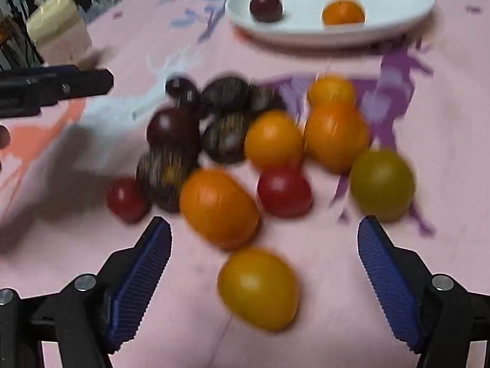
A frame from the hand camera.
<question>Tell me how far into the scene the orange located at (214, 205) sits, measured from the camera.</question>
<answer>148 millimeters</answer>
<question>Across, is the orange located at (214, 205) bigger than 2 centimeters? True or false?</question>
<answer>true</answer>
